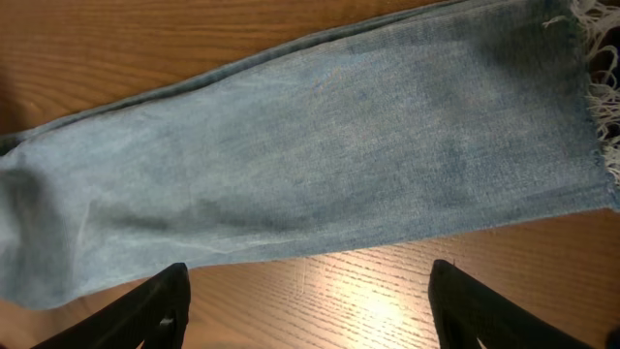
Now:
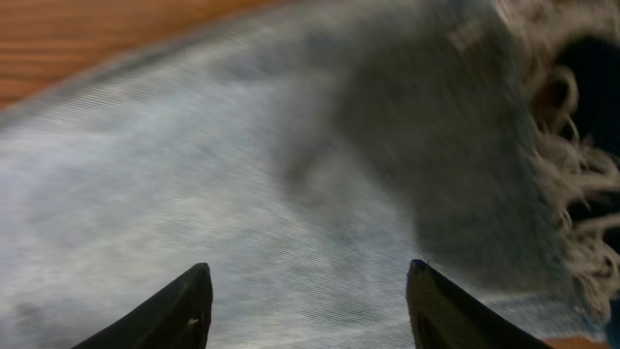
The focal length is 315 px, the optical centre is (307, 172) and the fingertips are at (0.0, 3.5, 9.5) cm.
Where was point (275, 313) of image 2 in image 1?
[400, 198]
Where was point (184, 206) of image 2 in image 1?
[341, 130]
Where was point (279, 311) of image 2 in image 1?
[403, 197]
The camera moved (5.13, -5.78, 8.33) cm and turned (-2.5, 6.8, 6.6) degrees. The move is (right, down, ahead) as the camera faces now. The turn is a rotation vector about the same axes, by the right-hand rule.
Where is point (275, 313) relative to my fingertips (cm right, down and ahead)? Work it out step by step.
Match in image 1: (400, 198)
Lens distortion: small
Corrected for the turn = (400, 198) rotated by (2.5, -6.8, -6.6) degrees = (362, 175)
Shift in y = 175 - 313 = -138 px
Pixels from centre = 175 - 172 = 3 px
Depth = (focal length · move down - pixels from centre · move ahead) / shift = (315 · (-5.78) - 3 · 8.33) / (-138) = (-1820.7 - 24.99) / (-138) = -1845.69 / (-138) = 13.4 cm
Right of the camera = (x - centre x) · depth / focal length = (275 - 307) · 13.4 / 315 = -1.4 cm
Down from the camera = (y - centre y) · depth / focal length = (313 - 172) · 13.4 / 315 = 6.0 cm
Offset = (right, down, depth) - fingertips = (-1.4, 6.0, 13.4) - (0.0, 3.5, 9.5) = (-1.4, 2.5, 3.9) cm
Between the fingers? no
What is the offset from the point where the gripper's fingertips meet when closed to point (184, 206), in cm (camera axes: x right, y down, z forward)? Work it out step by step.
Match in image 1: (341, 130)
Lens distortion: small
Corrected for the turn = (341, 130) rotated by (2.5, -6.8, -6.6) degrees = (298, 115)
Shift in x = 298 - 184 = 114 px
Pixels from centre = 298 - 307 = -9 px
Depth = (focal length · move right - pixels from centre · move ahead) / shift = (315 · 5.13 - (-9) · 8.33) / 114 = (1615.95 - (-74.97)) / 114 = 1690.92 / 114 = 14.8 cm
Right of the camera = (x - centre x) · depth / focal length = (184 - 307) · 14.8 / 315 = -5.8 cm
Down from the camera = (y - centre y) · depth / focal length = (206 - 172) · 14.8 / 315 = 1.6 cm
Offset = (right, down, depth) - fingertips = (-5.8, 1.6, 14.8) - (0.0, 3.5, 9.5) = (-5.8, -1.9, 5.3) cm
Between the fingers? no
